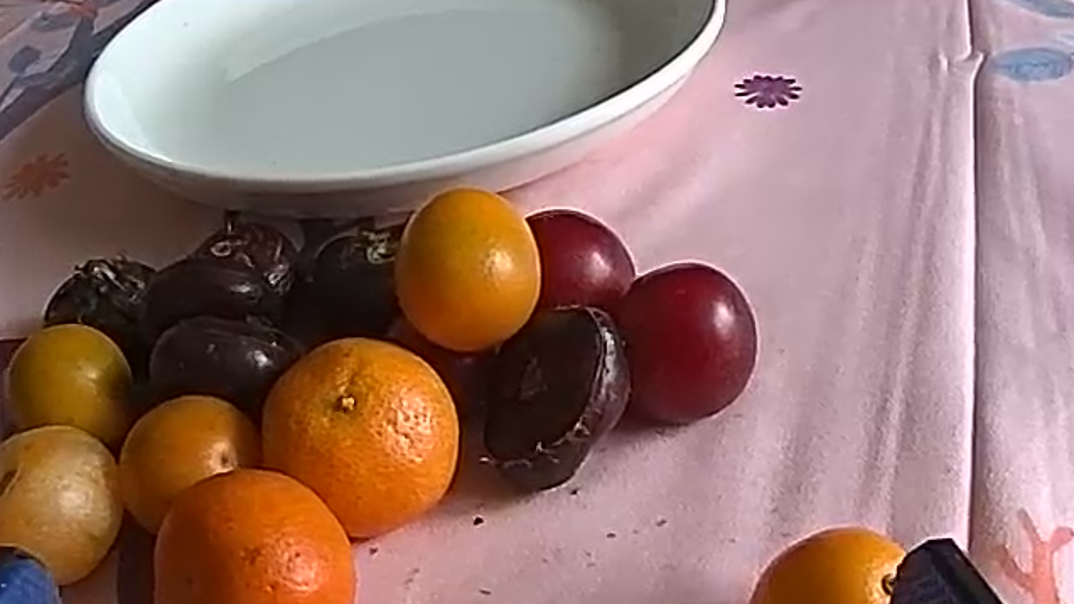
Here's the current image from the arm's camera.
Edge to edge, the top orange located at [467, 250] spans 1.4 inches.
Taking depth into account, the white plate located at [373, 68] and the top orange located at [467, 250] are 8.2 inches apart.
